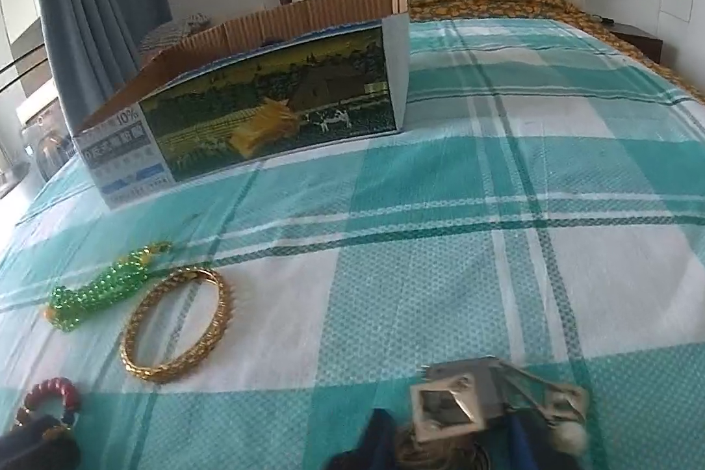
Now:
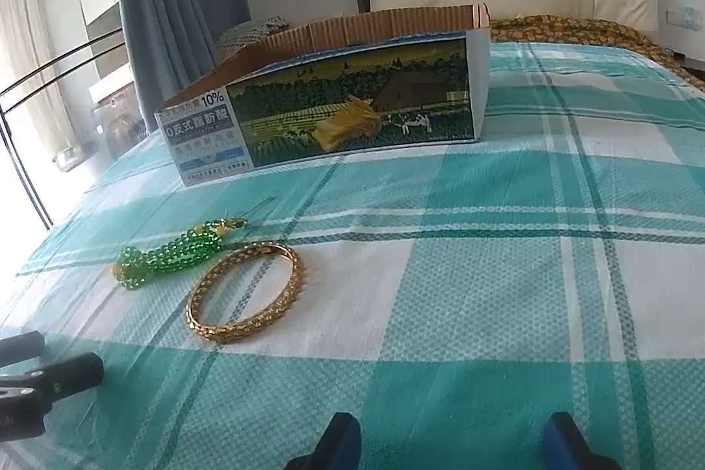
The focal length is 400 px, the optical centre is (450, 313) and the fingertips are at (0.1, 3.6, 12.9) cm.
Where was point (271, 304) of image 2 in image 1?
[202, 336]
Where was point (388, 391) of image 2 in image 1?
[329, 419]
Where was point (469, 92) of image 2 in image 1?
[388, 82]
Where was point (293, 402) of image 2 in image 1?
[236, 440]
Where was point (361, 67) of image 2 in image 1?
[275, 67]
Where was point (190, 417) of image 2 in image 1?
[141, 466]
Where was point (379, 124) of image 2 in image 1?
[297, 124]
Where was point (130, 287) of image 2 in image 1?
[66, 329]
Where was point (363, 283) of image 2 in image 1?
[292, 302]
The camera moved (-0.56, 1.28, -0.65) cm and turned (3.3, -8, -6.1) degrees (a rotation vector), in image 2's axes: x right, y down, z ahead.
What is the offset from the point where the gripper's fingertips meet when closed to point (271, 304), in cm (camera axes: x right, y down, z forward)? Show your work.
In image 1: (202, 336)
Lens distortion: significant, but it mostly cancels in the depth
Corrected for the turn = (202, 336) rotated by (-3.3, 8, 6.1) degrees = (271, 335)
Shift in y = 335 - 304 = 31 px
Pixels from centre = 335 - 313 = 22 px
Depth = (focal length · move down - pixels from centre · move ahead) / shift = (400 · 1.28 - 22 · (-0.65)) / 31 = (512 - (-14.3)) / 31 = 526.3 / 31 = 17.0 cm
Right of the camera ≈ -8.2 cm
Down from the camera ≈ -0.4 cm
Offset = (right, down, depth) - fingertips = (-8.2, -0.4, 17.0) - (0.1, 3.6, 12.9) = (-8.3, -4.0, 4.1) cm
Between the fingers? no
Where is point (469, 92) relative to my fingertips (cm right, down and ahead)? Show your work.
In image 1: (388, 82)
Lens distortion: too large to triangulate
Estimated depth ≈ 24.9 cm
Right of the camera ≈ 1.4 cm
Down from the camera ≈ -15.5 cm
Offset = (right, down, depth) - fingertips = (1.4, -15.5, 24.9) - (0.1, 3.6, 12.9) = (1.3, -19.1, 12.0) cm
Between the fingers? no
